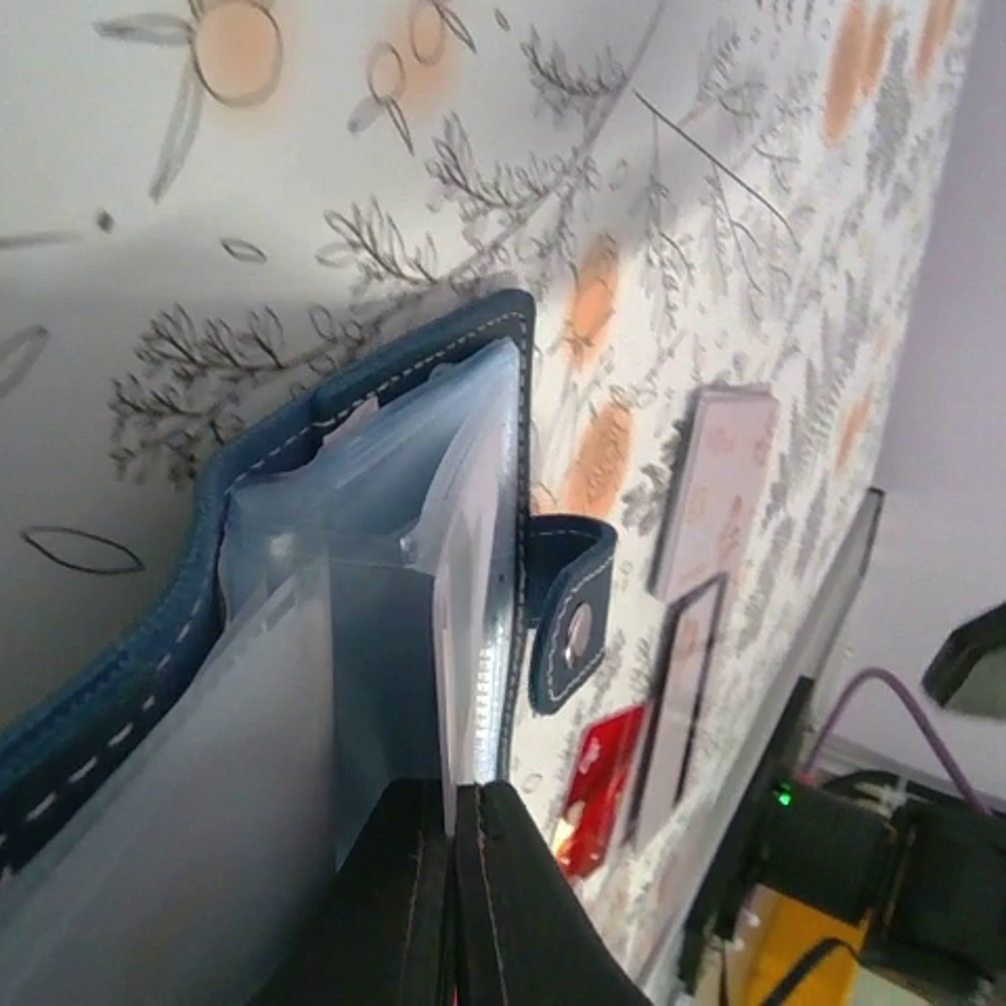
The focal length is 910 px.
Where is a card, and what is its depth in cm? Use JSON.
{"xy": [717, 487], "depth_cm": 26.1}
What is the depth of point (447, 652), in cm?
8.2
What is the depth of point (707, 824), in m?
0.428
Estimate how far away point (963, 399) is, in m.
0.638
